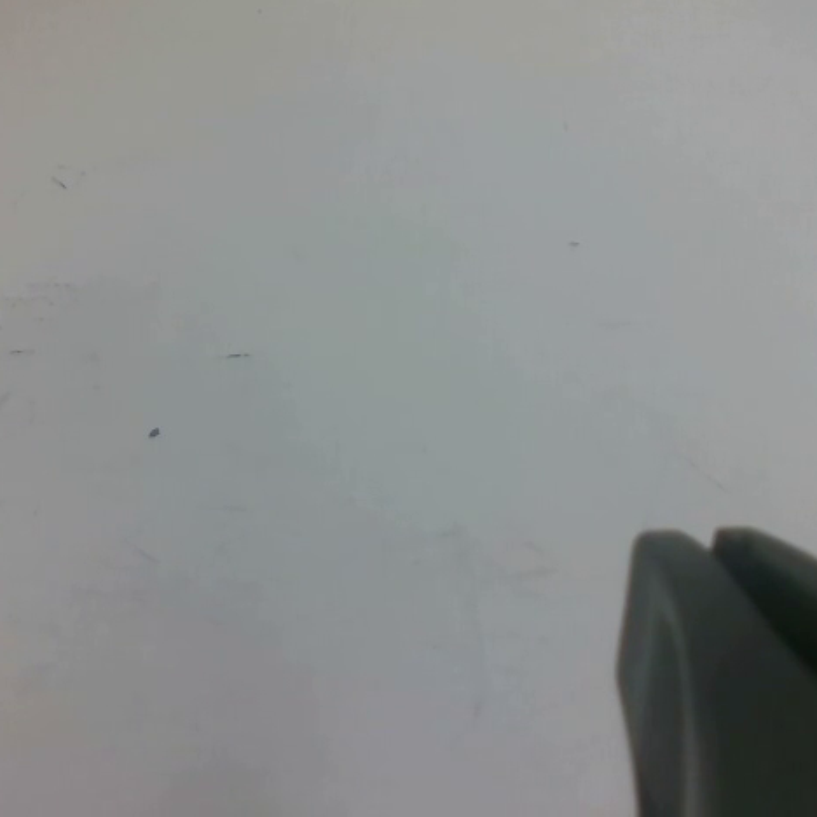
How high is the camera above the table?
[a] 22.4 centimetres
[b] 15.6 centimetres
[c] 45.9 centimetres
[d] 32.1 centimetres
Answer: a
